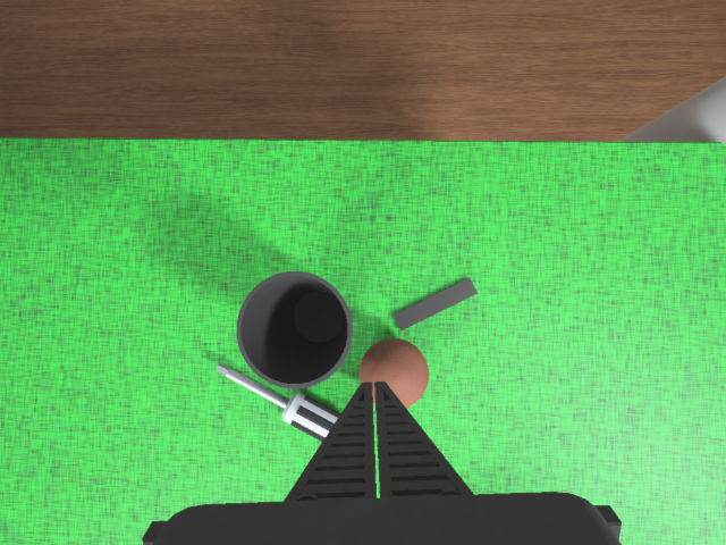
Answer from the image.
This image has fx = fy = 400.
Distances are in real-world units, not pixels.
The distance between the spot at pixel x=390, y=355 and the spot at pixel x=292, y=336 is 0.086 m.
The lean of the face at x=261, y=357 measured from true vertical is 6°.
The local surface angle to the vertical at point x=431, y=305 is 90°.
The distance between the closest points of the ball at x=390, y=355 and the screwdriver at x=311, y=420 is 0.029 m.
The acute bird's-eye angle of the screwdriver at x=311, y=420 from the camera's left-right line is 28°.
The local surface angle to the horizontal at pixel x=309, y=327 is 0°.
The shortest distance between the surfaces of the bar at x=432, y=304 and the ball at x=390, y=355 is 0.012 m.
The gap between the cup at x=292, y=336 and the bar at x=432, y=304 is 0.039 m.
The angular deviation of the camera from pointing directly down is 3°.
